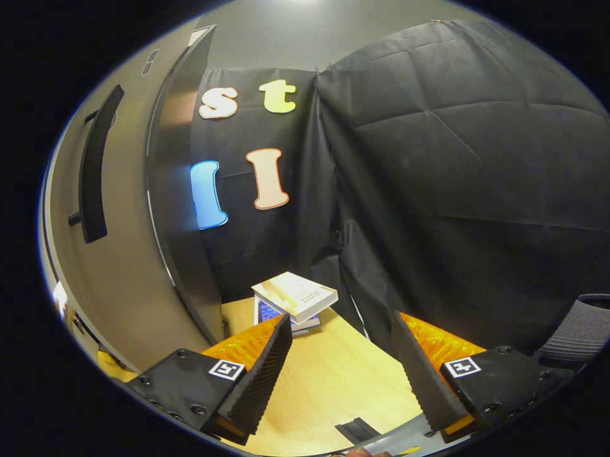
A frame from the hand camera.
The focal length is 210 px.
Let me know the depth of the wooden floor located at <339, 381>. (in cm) 33.3
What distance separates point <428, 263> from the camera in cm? 57.0
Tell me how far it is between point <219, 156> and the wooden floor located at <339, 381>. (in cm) 93.8
